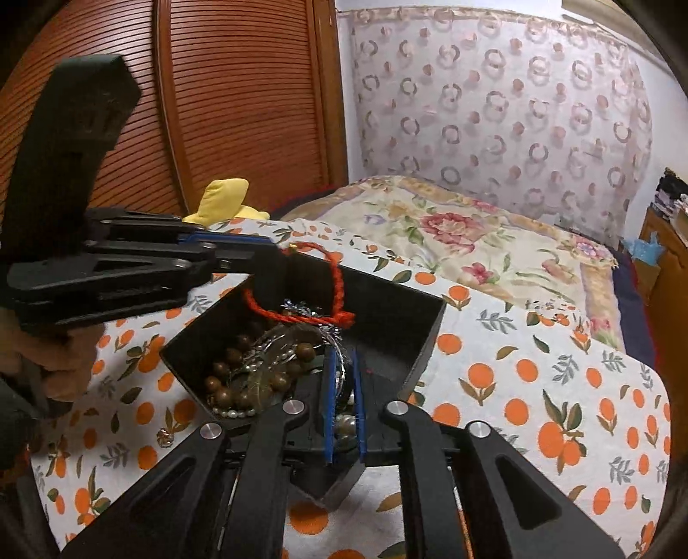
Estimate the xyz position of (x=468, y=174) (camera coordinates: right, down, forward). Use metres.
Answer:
(0.913, -0.838, 1.635)

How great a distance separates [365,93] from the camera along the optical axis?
1.678 metres

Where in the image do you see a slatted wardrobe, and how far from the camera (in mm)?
(241, 108), 738 mm

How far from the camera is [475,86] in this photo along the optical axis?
47.49 inches

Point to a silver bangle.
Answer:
(340, 370)

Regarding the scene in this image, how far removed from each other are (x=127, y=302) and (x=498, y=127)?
1.996m

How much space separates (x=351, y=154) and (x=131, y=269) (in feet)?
7.435

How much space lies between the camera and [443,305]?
14.6 centimetres

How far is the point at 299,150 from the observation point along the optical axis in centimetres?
104.8

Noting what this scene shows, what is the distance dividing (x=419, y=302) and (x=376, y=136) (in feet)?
7.003

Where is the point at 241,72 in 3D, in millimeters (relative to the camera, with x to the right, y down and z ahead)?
(-365, -782, 658)

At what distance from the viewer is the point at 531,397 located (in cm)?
14.4

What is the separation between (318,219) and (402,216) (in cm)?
34.1

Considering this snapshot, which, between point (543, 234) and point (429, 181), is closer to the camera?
point (543, 234)

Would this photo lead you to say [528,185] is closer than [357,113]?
Yes

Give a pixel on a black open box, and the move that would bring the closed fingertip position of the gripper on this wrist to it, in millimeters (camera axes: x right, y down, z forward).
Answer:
(400, 318), offset (37, -18, 42)

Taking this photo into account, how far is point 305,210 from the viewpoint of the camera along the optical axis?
39.74 inches

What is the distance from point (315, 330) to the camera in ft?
0.599

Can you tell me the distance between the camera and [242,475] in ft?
0.161

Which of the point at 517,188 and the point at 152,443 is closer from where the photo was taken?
the point at 152,443
